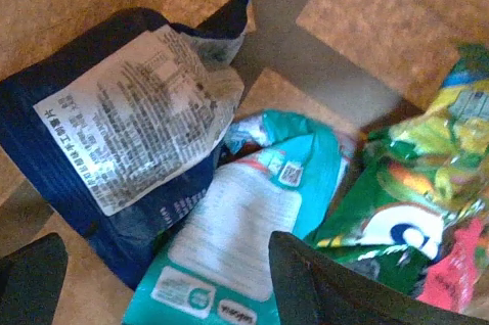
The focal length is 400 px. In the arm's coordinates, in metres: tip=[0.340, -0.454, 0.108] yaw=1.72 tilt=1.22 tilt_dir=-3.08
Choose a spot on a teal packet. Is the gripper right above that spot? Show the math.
Teal packet: pixel (204, 298)
Spot straight below the gripper: (150, 258)
Error right in the image ≈ 0.027 m
Error up in the image ≈ -0.017 m
Image right, in the arm's axes = (cos(yaw), sin(yaw)) = (cos(1.72), sin(1.72)) = (-0.149, 0.989)
Image up, in the arm's axes = (-sin(yaw), cos(yaw)) = (-0.989, -0.149)
Move = error right × image right + error up × image up = 0.027 × (-0.149, 0.989) + (-0.017) × (-0.989, -0.149) = (0.013, 0.029) m
Target = tip + move = (0.340, -0.454) + (0.013, 0.029) = (0.353, -0.425) m
Length of the move = √(0.013² + 0.029²) = 0.032 m
Lined up (within 0.02 m)? 0.032 ≥ 0.02, so no
